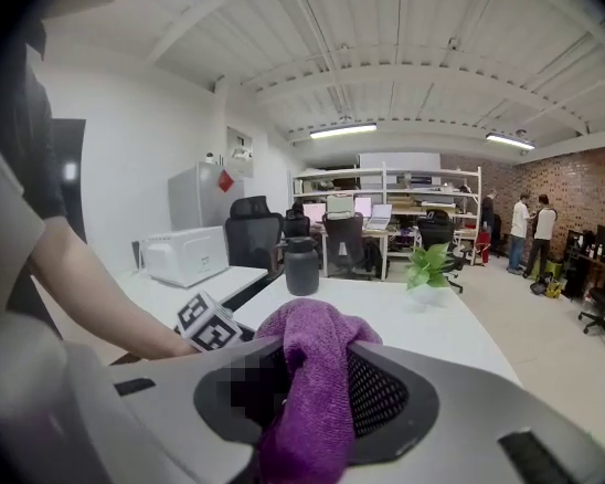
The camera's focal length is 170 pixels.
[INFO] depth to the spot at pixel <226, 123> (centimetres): 172
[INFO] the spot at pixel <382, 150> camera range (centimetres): 337
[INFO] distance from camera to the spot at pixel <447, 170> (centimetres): 238
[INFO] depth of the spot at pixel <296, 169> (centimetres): 392
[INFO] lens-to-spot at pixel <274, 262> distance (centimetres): 67
